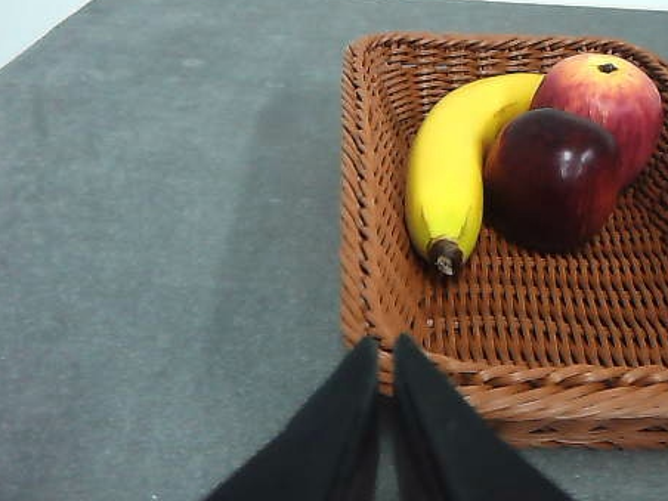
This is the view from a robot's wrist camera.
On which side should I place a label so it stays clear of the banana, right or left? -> Left.
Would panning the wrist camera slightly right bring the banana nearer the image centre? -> Yes.
